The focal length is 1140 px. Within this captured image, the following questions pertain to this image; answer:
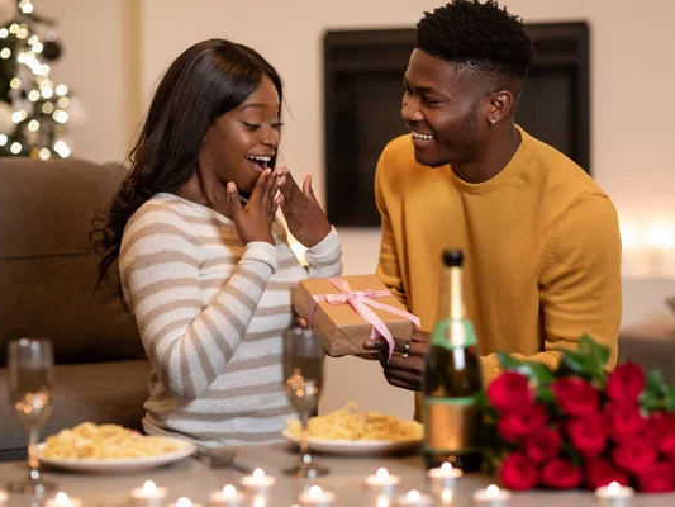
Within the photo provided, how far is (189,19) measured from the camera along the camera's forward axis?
6102 mm

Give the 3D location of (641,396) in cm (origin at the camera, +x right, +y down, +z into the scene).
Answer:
(39, 18, 145)

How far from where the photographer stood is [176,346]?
192 centimetres

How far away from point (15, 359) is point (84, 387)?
1499 millimetres

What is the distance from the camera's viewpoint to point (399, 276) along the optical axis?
2.61 metres

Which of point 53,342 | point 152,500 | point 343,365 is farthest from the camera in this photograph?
point 343,365

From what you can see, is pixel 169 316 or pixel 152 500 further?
pixel 169 316

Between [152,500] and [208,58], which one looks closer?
[152,500]

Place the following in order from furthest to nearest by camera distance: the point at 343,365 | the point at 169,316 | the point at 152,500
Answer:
1. the point at 343,365
2. the point at 169,316
3. the point at 152,500

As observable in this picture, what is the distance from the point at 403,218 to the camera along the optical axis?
8.32 feet

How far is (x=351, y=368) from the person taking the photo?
17.2 feet

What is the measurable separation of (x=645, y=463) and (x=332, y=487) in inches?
15.7

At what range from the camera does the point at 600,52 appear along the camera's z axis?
18.6 feet

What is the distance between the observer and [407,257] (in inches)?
100

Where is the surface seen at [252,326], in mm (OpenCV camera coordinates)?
(-159, 136, 2130)

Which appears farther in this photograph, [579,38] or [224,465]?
[579,38]

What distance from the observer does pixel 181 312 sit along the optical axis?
77.0 inches

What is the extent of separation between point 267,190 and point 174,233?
0.63 feet

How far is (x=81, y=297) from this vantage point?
10.7 feet

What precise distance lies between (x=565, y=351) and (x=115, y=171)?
224 cm

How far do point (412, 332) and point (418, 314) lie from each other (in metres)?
0.49

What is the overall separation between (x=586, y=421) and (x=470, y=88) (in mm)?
1104

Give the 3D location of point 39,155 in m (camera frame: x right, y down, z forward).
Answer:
(-1.48, -0.49, 5.66)
